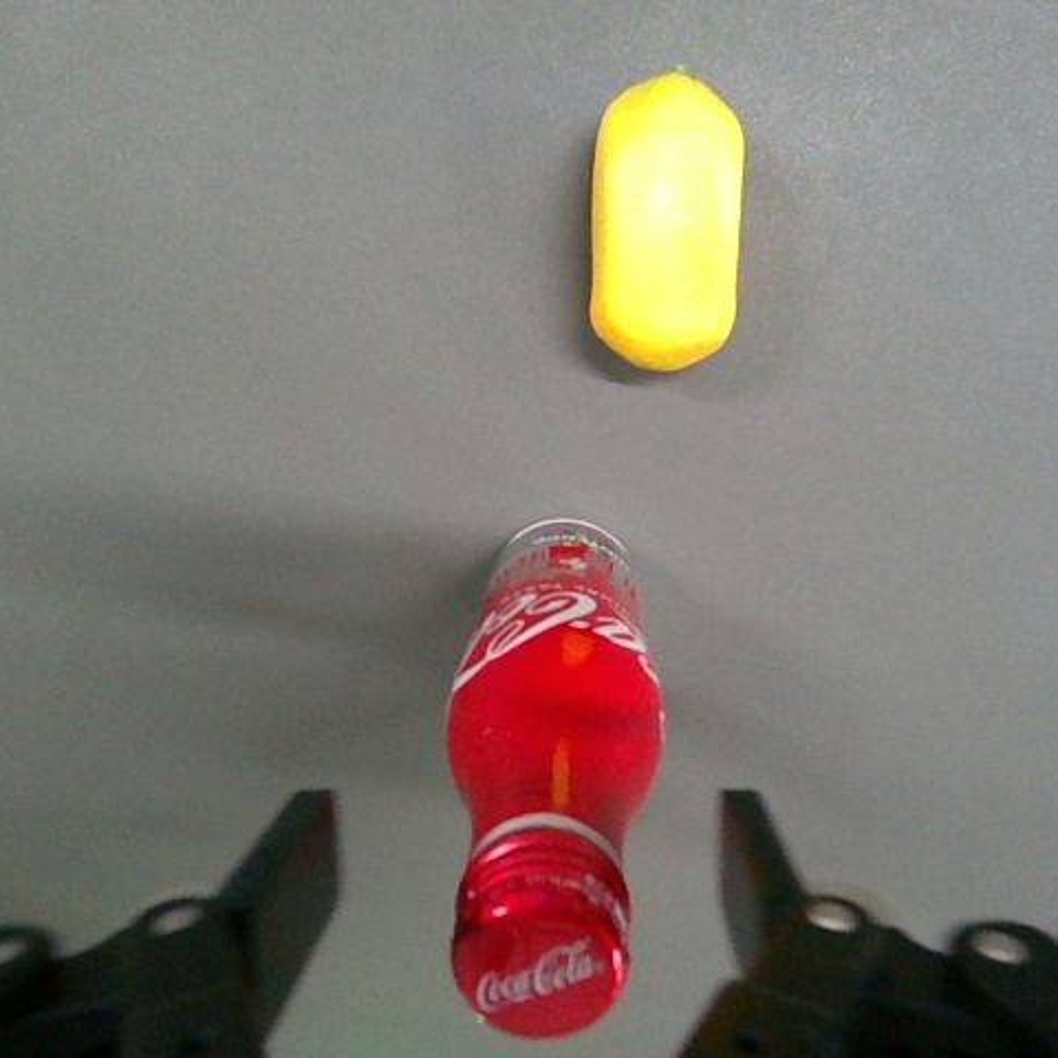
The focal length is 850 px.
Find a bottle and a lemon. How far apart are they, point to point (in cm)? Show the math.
Bottle: at (556, 699), depth ≈ 17.6 cm
Lemon: at (671, 153), depth ≈ 22.9 cm
Difference in the image plane ≈ 14.0 cm
Depth difference = 22.9 - 17.6 = 5.3 cm
Total distance = √(difference in the image plane² + depth difference²) = √(14.0² + 5.3²) = 15.0 cm
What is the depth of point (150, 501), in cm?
29.7
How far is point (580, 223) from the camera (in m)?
0.275
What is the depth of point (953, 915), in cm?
34.2
